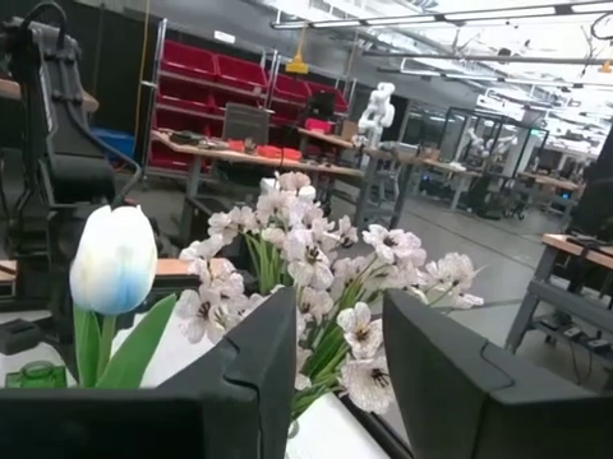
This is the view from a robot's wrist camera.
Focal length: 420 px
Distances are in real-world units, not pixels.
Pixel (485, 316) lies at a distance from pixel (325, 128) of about 2.47 m.
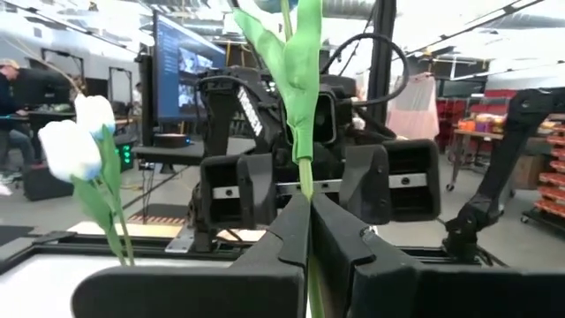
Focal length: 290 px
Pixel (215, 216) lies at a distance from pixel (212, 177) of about 0.03 m.
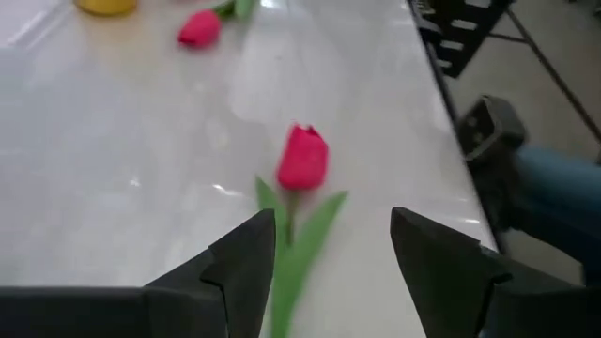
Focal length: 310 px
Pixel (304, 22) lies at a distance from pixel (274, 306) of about 0.32 m.
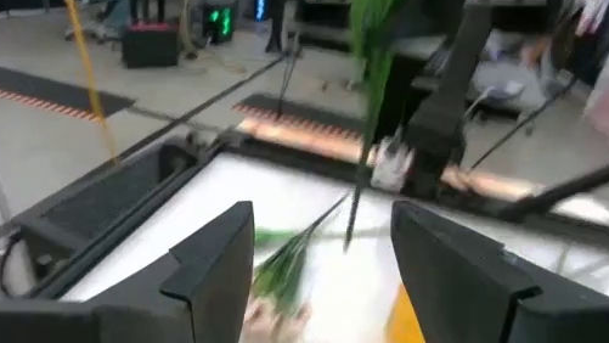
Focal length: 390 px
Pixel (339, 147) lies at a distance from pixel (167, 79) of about 3.25 m.
